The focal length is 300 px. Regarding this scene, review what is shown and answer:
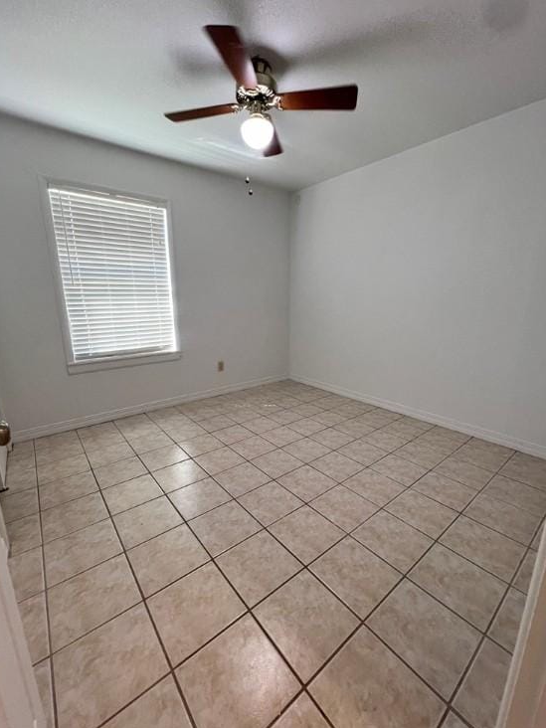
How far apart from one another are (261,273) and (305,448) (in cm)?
236

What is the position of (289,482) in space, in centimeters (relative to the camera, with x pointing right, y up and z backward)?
(11, -80, -205)

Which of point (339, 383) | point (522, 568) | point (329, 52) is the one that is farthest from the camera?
point (339, 383)

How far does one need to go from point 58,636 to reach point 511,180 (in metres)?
3.68

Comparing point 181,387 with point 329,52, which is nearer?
point 329,52

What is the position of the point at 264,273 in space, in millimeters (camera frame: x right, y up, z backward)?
(-114, 1173, -3933)

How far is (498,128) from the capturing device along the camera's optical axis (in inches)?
88.5

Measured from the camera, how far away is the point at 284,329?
432 centimetres

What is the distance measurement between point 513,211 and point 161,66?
2.55 m

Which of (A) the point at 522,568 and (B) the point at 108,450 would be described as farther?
(B) the point at 108,450

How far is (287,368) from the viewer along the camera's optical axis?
4501 millimetres

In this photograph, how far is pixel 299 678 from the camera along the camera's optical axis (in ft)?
3.32

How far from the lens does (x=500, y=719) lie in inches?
30.1

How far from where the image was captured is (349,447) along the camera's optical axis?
2.51 metres

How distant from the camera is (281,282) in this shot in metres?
4.14

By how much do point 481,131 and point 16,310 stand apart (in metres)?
3.92

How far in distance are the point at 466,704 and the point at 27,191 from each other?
12.5 feet

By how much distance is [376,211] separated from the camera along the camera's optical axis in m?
3.11

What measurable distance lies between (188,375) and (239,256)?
1.55 m

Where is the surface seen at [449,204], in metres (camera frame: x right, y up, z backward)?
(1.51, 1.36, -2.59)

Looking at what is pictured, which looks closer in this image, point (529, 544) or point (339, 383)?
point (529, 544)

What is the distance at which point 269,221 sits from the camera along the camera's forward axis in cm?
385

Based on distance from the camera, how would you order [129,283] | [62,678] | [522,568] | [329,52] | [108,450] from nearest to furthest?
[62,678] < [522,568] < [329,52] < [108,450] < [129,283]
